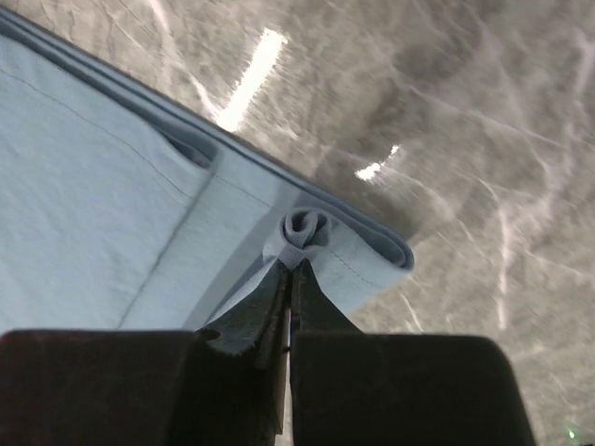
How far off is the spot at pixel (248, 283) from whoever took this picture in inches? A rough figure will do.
8
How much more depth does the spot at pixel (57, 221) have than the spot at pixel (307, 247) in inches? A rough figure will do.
3
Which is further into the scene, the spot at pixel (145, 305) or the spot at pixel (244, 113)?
spot at pixel (145, 305)
